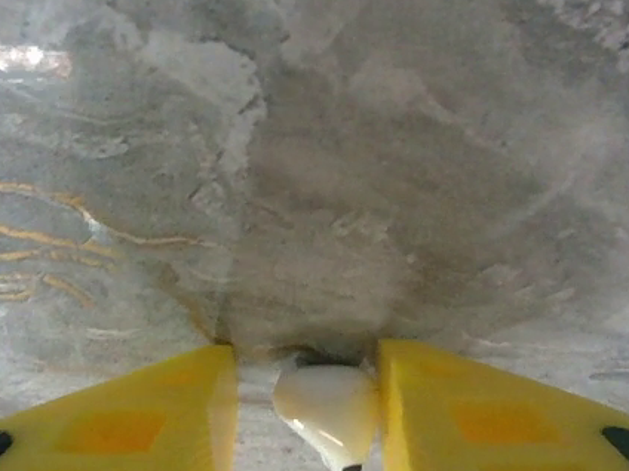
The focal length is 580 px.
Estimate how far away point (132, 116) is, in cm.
6.4
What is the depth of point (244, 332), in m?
0.089
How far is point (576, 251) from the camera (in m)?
0.080
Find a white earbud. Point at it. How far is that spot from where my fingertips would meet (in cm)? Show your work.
Where the fingertips would meet: at (306, 369), depth ≈ 9.3 cm
White earbud: at (330, 405), depth ≈ 8.5 cm
Ahead = object depth − fingertip depth = 8.5 − 9.3 = -0.8 cm
Right of the fingertips ≈ 0.3 cm
Down from the fingertips ≈ 0.2 cm
Distance = √(ahead² + right² + down²) = √((-0.8)² + 0.3² + 0.2²) = 0.9 cm
